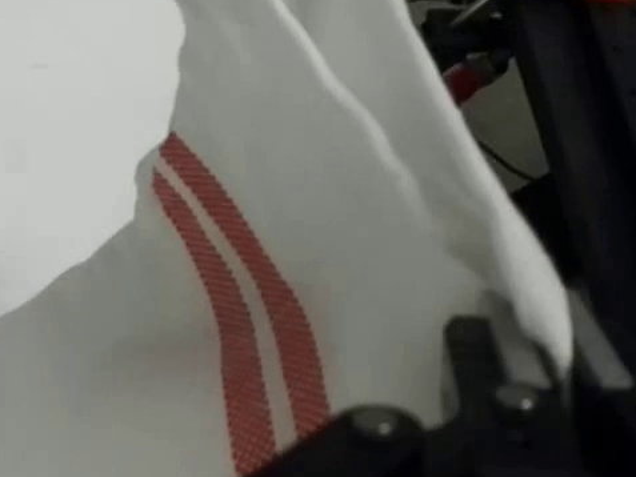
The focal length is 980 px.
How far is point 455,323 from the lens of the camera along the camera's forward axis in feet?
0.53

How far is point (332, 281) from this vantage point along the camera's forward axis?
186mm

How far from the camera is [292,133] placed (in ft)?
0.60

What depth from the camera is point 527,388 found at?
132mm

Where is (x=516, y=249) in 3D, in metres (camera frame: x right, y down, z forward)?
(0.033, 0.002, 0.159)

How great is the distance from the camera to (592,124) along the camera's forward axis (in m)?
0.53

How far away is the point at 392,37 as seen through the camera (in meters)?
0.18

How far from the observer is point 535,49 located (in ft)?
1.72

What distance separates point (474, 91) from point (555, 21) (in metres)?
0.07

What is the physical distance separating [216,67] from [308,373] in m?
0.06

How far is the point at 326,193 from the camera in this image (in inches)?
7.22

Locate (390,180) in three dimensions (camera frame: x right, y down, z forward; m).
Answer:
(0.013, -0.010, 0.175)

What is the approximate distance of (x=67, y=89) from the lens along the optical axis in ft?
1.41

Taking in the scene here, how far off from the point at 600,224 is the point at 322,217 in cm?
35.1

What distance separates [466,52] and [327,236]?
0.39m

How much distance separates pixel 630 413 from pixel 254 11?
0.321 ft

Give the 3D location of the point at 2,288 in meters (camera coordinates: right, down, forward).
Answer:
(-0.121, 0.019, 0.380)
